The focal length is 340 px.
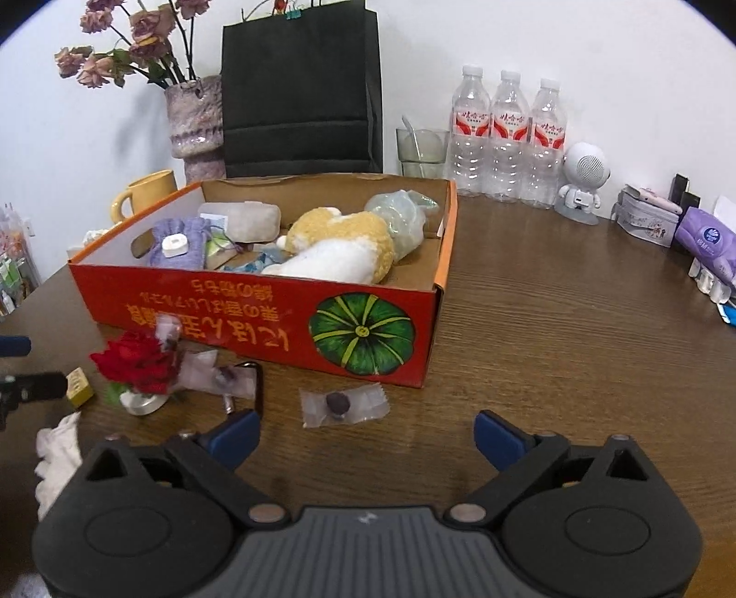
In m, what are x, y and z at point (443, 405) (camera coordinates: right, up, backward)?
(0.044, -0.044, -0.197)

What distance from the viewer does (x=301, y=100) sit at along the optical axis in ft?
1.392

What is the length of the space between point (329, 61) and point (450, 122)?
9.13 inches

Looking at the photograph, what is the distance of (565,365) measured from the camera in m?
0.219

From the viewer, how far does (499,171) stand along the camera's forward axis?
0.494m

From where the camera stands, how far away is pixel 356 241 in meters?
0.252

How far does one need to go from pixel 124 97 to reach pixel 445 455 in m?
1.007

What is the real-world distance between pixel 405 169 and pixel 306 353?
0.427m

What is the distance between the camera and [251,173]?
510mm

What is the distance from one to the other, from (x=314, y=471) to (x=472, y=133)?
0.513 meters

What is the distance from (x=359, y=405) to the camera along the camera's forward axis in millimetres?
190

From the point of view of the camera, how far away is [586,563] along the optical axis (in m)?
0.037

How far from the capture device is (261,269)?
277 millimetres

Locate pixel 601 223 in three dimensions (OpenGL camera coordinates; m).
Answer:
(0.406, 0.188, -0.474)

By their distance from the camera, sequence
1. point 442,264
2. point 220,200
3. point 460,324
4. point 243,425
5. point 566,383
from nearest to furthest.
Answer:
point 243,425, point 442,264, point 566,383, point 460,324, point 220,200

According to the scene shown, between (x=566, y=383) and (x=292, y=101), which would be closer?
(x=566, y=383)

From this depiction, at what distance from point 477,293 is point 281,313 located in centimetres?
17.8

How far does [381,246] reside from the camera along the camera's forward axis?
262 millimetres

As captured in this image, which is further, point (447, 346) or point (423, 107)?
point (423, 107)

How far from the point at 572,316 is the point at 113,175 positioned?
3.576 feet

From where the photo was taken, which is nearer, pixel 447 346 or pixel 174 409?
pixel 174 409

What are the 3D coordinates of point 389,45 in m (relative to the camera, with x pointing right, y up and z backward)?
(0.035, 0.482, -0.426)

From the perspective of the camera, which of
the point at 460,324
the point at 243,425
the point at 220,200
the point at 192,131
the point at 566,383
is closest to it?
the point at 243,425
